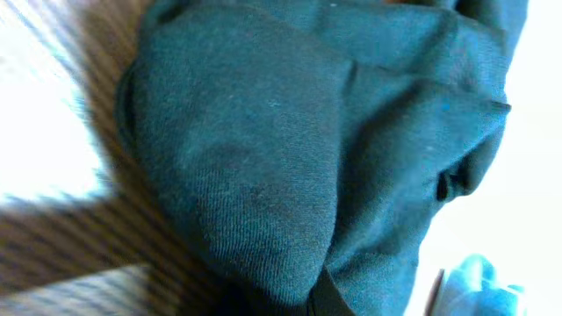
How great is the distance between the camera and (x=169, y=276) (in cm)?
9.0

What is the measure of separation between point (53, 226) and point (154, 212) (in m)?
0.024

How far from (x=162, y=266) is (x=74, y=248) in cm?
2.6

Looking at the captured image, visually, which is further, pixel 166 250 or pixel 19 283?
pixel 166 250

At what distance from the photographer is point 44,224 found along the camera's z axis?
6.4 cm

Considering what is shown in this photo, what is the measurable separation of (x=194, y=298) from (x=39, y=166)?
6.4cm

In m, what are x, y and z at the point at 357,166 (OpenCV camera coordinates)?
(0.036, 0.003, 0.135)

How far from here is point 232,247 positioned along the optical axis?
68 mm

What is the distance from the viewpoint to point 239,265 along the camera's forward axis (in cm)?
6.8

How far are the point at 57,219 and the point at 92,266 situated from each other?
0.052 feet

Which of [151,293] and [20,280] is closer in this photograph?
[20,280]

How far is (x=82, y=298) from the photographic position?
2.85 inches

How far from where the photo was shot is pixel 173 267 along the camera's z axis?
91mm

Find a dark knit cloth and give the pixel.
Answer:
(262, 158)

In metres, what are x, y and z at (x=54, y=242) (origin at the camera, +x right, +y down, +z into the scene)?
(-0.054, 0.020, 0.066)

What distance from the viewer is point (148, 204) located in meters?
0.082

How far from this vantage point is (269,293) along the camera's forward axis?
66 millimetres
